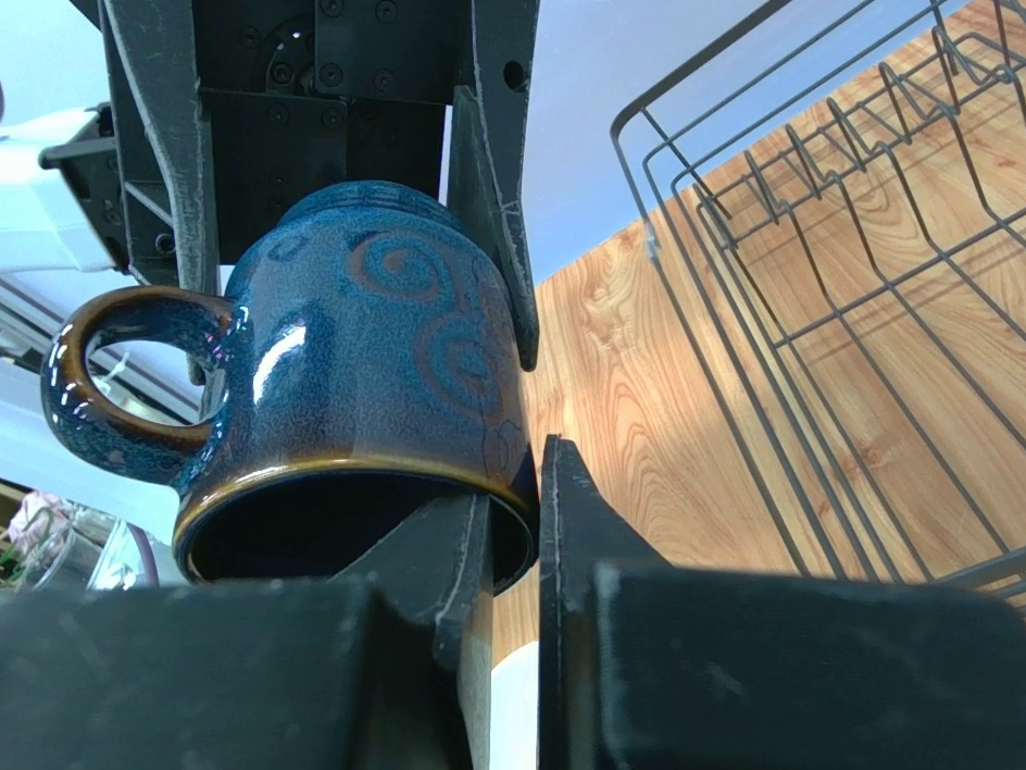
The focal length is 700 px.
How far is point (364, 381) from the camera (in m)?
0.114
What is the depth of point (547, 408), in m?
0.550
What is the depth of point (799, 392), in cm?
40.9
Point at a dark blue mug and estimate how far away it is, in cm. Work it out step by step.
Pixel: (351, 347)
Edges: (42, 374), (519, 388)
Span in the image = √((519 - 42)² + (388 - 374)²) = 477 px
True span ≈ 7.9 cm
Distance = focal length × true span / span in the image = 700 × 7.9 / 477 = 11.6 cm
